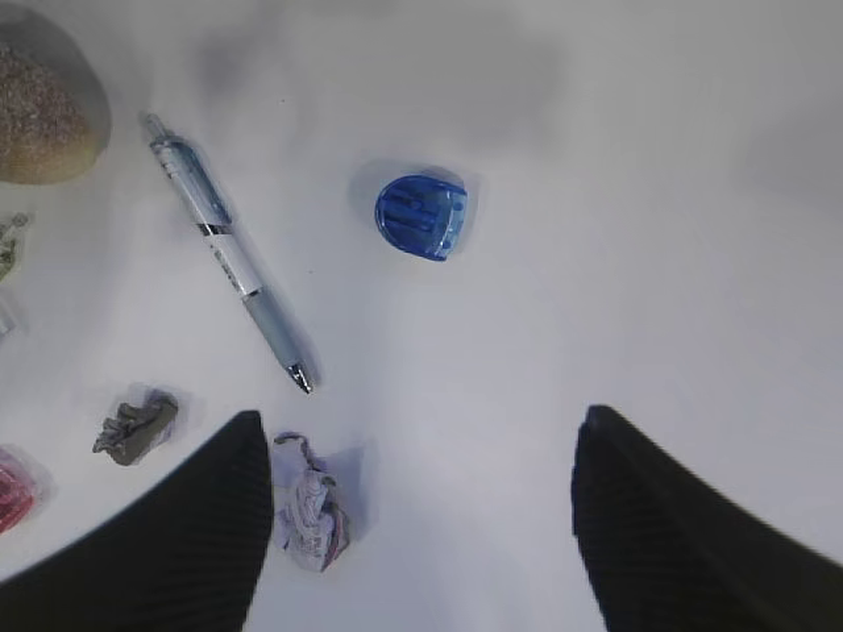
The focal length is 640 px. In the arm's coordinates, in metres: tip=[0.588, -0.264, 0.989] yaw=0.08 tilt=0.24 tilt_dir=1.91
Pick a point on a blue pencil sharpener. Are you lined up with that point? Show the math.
Blue pencil sharpener: pixel (419, 210)
Spot straight below the gripper: (434, 264)
Offset right in the image ≈ -0.007 m
Offset up in the image ≈ 0.027 m
Image right, in the arm's axes = (cos(yaw), sin(yaw)) = (cos(0.08), sin(0.08)) = (0.997, 0.080)
Image up, in the arm's axes = (-sin(yaw), cos(yaw)) = (-0.080, 0.997)
Move = offset right × image right + offset up × image up = -0.007 × (0.997, 0.080) + 0.027 × (-0.080, 0.997) = (-0.009, 0.026) m
Target = tip + move = (0.588, -0.264) + (-0.009, 0.026) = (0.579, -0.238) m
Length of the move = √((-0.009)² + 0.026²) = 0.028 m
Lined up (within 0.02 m)? 0.028 ≥ 0.02, so no
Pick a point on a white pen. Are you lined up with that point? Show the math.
White pen: pixel (174, 152)
Spot straight below the gripper: (434, 264)
Offset right in the image ≈ -0.121 m
Offset up in the image ≈ 0.053 m
Image right, in the arm's axes = (cos(yaw), sin(yaw)) = (cos(0.08), sin(0.08)) = (0.997, 0.080)
Image up, in the arm's axes = (-sin(yaw), cos(yaw)) = (-0.080, 0.997)
Move = offset right × image right + offset up × image up = -0.121 × (0.997, 0.080) + 0.053 × (-0.080, 0.997) = (-0.125, 0.043) m
Target = tip + move = (0.588, -0.264) + (-0.125, 0.043) = (0.463, -0.221) m
Length of the move = √((-0.125)² + 0.043²) = 0.132 m
Lined up (within 0.02 m)? 0.132 ≥ 0.02, so no
